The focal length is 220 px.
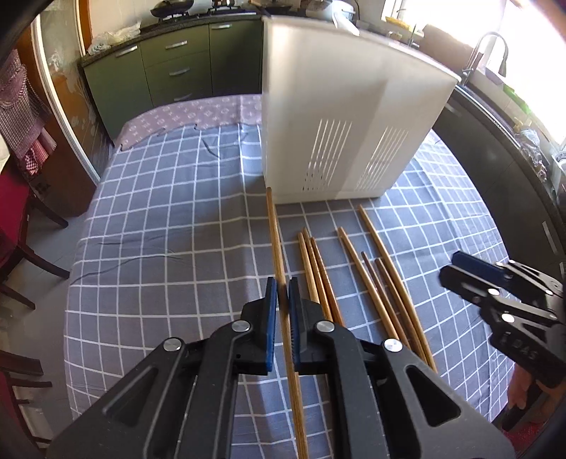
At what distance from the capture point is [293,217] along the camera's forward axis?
203 millimetres

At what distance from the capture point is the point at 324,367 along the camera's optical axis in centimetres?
6.7

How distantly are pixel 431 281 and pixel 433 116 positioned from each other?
6.22 inches

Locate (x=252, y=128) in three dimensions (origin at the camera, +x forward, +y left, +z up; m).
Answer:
(0.269, 0.038, 0.139)

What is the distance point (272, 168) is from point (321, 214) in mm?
71

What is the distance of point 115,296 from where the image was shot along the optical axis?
147 millimetres

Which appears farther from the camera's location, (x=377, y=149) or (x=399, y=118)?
(x=377, y=149)

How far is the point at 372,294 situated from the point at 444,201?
0.642 feet

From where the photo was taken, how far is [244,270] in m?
0.17

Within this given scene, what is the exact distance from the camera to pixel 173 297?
15.5 centimetres

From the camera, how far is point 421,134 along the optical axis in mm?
141

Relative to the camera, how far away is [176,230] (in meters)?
0.19

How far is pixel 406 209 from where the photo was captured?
0.22m

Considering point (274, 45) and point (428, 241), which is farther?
point (428, 241)

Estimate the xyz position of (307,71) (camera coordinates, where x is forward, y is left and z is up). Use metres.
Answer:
(0.093, -0.014, 0.085)

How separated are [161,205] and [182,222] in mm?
35

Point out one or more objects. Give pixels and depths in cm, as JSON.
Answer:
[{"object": "table", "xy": [159, 247], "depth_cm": 17.5}, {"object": "tall white utensil holder", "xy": [340, 117], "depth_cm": 12.4}]

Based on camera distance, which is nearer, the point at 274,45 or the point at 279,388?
the point at 274,45
